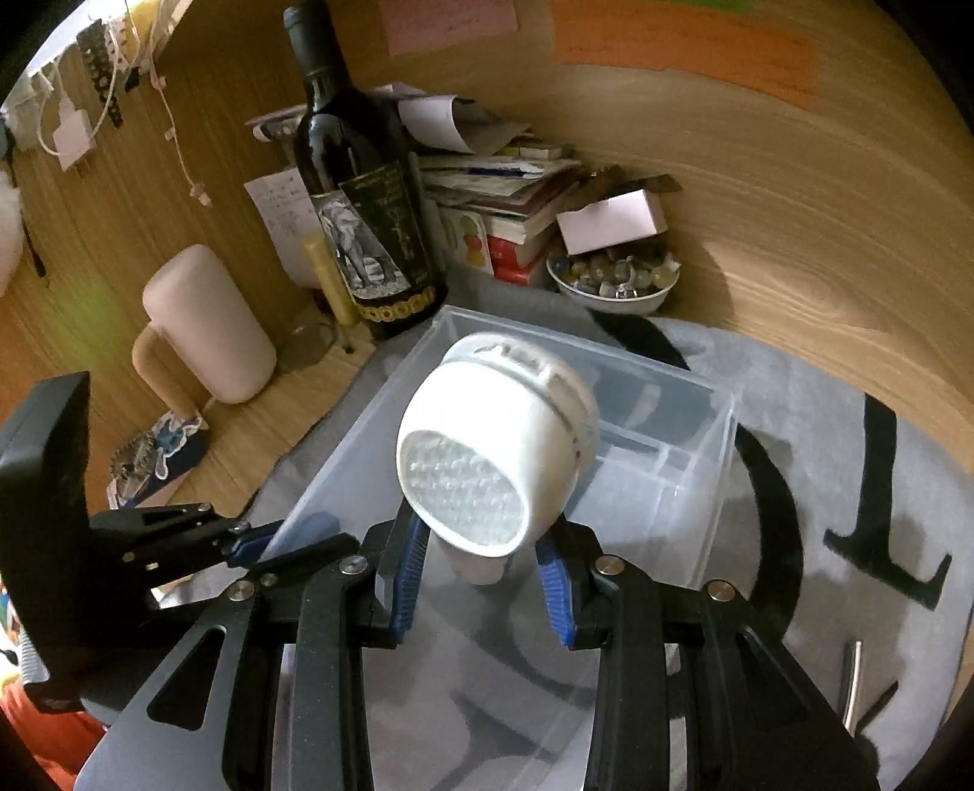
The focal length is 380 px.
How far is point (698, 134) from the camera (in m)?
0.192
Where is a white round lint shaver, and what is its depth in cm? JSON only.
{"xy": [498, 432], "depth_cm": 7.2}
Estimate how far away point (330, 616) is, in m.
0.059
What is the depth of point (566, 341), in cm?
17.8
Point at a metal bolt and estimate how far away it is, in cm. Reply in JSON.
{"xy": [607, 564], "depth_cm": 7.5}
